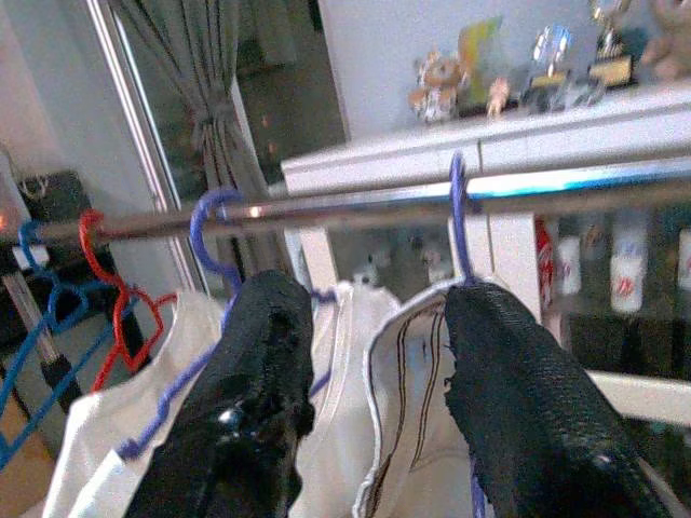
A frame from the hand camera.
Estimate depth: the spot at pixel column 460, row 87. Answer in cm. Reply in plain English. 92.5 centimeters.
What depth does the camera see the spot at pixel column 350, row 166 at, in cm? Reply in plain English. Its depth is about 78.6 centimeters.
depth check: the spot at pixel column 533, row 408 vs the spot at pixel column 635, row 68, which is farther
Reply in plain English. The farther one is the spot at pixel column 635, row 68.
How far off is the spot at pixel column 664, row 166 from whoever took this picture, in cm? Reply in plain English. The spot at pixel column 664, row 166 sits about 14.1 centimeters away.
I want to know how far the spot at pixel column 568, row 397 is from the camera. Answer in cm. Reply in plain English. Depth: 6.2 centimeters.
